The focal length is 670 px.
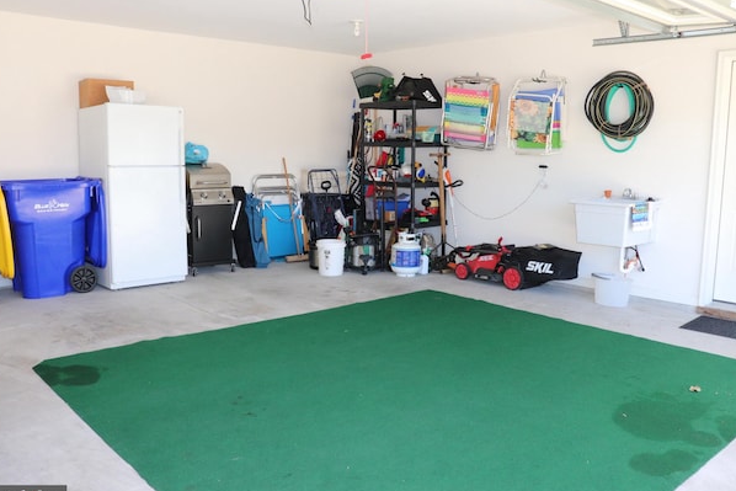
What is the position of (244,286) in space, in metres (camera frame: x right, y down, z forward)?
(-1.29, 0.42, 6.95)

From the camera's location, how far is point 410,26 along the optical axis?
704cm

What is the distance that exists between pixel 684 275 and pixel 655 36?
2218 millimetres

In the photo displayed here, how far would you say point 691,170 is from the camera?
616cm

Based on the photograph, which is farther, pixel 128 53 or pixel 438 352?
pixel 128 53

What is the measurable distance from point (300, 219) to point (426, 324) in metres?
3.60

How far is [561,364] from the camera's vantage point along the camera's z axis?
14.8ft

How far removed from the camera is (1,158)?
657 centimetres

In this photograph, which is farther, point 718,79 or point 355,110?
point 355,110

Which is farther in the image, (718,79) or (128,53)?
(128,53)

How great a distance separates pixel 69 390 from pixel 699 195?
17.9 ft

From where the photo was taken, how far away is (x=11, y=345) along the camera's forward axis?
4.79 meters

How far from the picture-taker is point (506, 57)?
7483mm

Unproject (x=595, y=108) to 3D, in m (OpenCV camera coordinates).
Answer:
(2.27, -1.37, 6.64)

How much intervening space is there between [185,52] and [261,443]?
18.7 ft

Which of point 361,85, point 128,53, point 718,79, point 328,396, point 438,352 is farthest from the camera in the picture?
point 361,85

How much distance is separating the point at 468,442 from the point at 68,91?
5707 mm

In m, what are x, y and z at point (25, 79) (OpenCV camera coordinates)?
(-3.40, -1.65, 6.64)

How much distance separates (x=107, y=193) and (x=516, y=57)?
4557mm

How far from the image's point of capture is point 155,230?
266 inches

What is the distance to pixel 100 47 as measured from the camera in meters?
7.09

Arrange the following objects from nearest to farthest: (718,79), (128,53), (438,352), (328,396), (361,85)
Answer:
(328,396) < (438,352) < (718,79) < (128,53) < (361,85)

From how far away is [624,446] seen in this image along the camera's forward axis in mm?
3279
